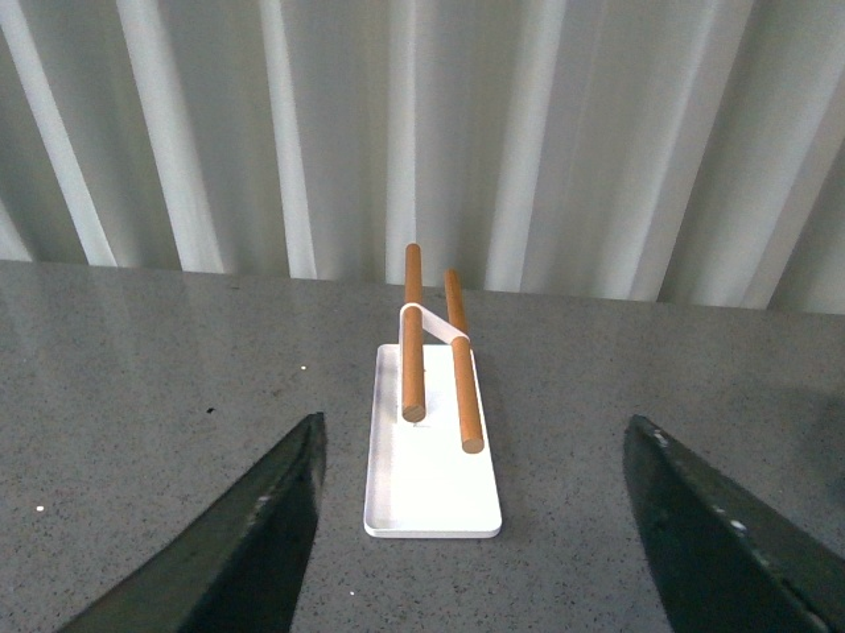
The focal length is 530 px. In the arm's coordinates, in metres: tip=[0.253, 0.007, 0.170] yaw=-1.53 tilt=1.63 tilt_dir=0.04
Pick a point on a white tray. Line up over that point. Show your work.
White tray: pixel (429, 491)
Where the gripper would land: below the image
Error right in the image ≈ 0.004 m
Error up in the image ≈ 0.245 m
Image right, in the arm's axes = (cos(yaw), sin(yaw)) = (cos(-1.53), sin(-1.53)) = (0.041, -0.999)
Image up, in the arm's axes = (-sin(yaw), cos(yaw)) = (0.999, 0.041)
Move = error right · image right + error up · image up = 0.004 · (0.041, -0.999) + 0.245 · (0.999, 0.041) = (0.245, 0.006) m
Goal = tip + move = (0.253, 0.007) + (0.245, 0.006) = (0.498, 0.013) m
Distance to move = √(0.245² + 0.006²) = 0.245 m
Lined up already (within 0.02 m)? 0.245 ≥ 0.02, so no
